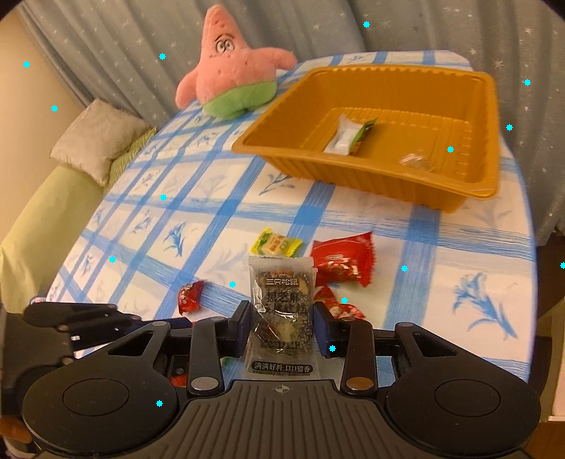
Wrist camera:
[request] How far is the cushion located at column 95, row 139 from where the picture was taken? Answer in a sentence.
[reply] The cushion located at column 95, row 139 sits 1010 millimeters from the camera.
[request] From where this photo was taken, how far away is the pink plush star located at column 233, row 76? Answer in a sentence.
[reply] The distance from the camera to the pink plush star located at column 233, row 76 comes out to 406 millimeters.
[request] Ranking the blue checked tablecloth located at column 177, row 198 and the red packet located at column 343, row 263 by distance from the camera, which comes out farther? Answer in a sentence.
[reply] Comparing the blue checked tablecloth located at column 177, row 198 with the red packet located at column 343, row 263, the object at greater depth is the blue checked tablecloth.
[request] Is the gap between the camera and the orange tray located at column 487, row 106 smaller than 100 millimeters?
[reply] Nope.
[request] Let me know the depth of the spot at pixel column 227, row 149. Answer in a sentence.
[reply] The z-distance from the camera to the spot at pixel column 227, row 149 is 436 millimeters.
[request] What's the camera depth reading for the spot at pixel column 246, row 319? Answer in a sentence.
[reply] The camera is separated from the spot at pixel column 246, row 319 by 114 millimeters.
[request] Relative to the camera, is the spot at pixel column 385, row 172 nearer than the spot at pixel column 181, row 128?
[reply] Yep.
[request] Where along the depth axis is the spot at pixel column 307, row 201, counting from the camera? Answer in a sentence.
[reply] The camera sees the spot at pixel column 307, row 201 at a depth of 289 millimeters.
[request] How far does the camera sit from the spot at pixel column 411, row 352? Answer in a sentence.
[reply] From where the picture was taken, the spot at pixel column 411, row 352 is about 68 millimeters away.
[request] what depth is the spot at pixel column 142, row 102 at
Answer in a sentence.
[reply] The spot at pixel column 142, row 102 has a depth from the camera of 1067 millimeters.
